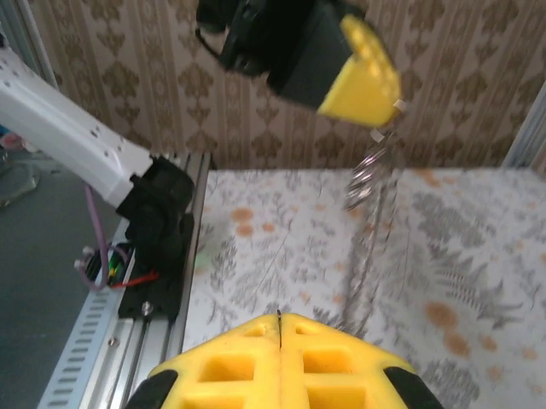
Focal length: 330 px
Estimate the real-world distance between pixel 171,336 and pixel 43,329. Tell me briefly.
0.152 m or so.
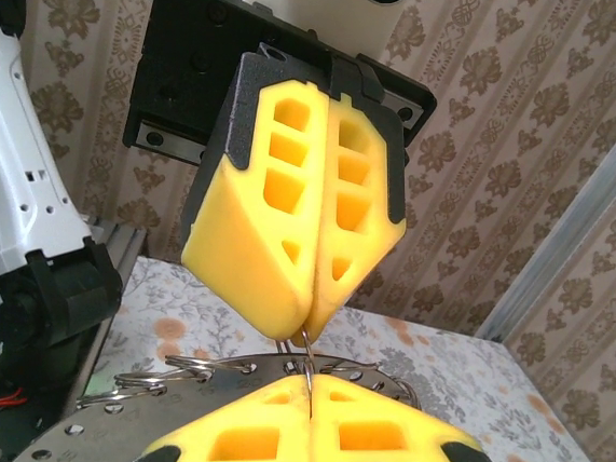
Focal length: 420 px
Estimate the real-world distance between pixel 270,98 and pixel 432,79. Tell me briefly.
0.602 m or so.
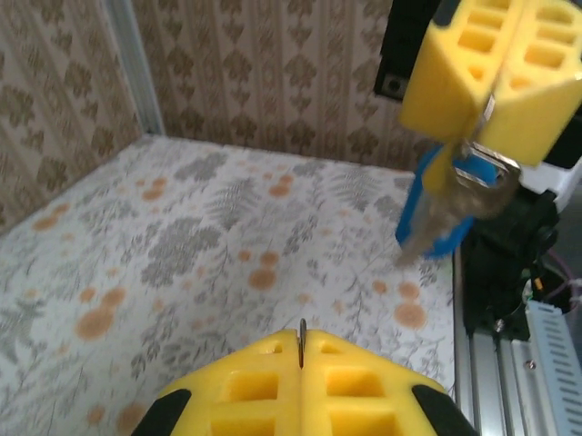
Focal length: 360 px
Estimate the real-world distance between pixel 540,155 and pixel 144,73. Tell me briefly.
0.898 m or so.
